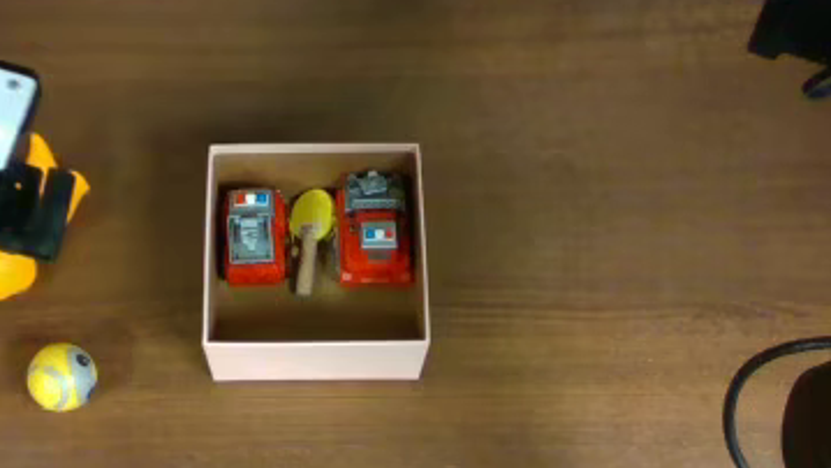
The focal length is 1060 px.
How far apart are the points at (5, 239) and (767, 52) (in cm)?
55.4
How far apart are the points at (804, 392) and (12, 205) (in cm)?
51.7
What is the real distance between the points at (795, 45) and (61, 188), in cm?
52.1
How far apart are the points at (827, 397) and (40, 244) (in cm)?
51.8
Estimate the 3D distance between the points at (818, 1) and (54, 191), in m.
0.546
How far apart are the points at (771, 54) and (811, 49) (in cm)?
3.5
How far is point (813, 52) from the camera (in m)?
0.714
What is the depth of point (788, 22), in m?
0.719
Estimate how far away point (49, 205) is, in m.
0.762
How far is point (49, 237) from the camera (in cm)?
76.4
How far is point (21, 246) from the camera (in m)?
0.745
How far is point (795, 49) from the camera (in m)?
0.718
